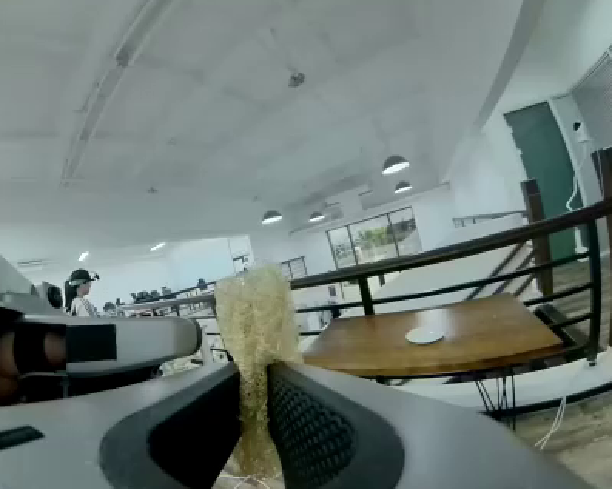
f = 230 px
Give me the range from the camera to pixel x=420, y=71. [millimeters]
3467 mm.

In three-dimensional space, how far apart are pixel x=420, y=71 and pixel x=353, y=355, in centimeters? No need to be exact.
463 cm.

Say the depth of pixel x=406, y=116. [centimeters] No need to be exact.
478 cm.

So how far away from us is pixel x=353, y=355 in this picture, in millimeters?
954 mm.

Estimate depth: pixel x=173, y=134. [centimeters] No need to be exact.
322 cm.

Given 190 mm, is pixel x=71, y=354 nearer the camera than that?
Yep.

